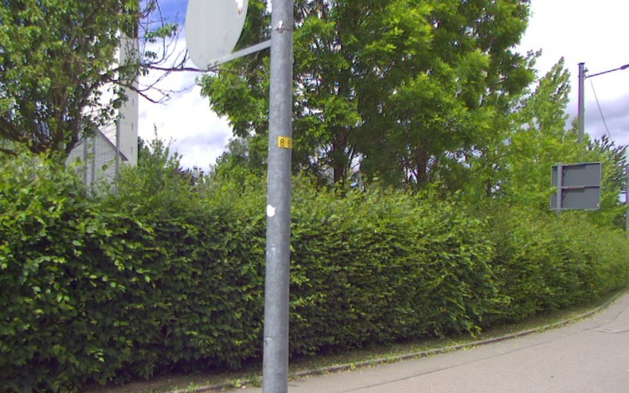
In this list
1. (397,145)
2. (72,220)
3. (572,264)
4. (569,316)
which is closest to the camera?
(72,220)

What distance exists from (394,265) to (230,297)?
2921 millimetres

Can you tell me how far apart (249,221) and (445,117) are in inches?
188

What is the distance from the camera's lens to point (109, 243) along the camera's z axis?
17.4 ft

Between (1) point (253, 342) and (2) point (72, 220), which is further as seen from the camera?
(1) point (253, 342)

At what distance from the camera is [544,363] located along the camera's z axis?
27.2 ft

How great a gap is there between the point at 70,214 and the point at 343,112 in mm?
6362

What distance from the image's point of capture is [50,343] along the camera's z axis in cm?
502

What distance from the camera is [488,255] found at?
10.4 meters

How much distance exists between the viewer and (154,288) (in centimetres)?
575

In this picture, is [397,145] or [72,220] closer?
[72,220]

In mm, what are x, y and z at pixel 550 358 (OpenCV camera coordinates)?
(3092, 2066, 8768)

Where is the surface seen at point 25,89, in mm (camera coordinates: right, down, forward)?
(-2925, -1054, 6216)

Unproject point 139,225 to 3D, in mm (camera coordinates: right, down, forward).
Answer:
(-1587, 246, 5613)

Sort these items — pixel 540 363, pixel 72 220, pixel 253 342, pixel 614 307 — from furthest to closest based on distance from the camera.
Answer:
pixel 614 307 → pixel 540 363 → pixel 253 342 → pixel 72 220

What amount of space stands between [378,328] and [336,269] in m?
1.28

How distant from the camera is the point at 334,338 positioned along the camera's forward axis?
25.8 feet

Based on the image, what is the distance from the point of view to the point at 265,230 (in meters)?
6.93

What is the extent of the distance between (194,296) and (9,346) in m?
1.80

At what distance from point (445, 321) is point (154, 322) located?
18.0 feet

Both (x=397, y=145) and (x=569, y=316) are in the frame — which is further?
(x=569, y=316)

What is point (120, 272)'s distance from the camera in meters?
5.47

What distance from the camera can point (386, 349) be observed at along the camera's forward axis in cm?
840
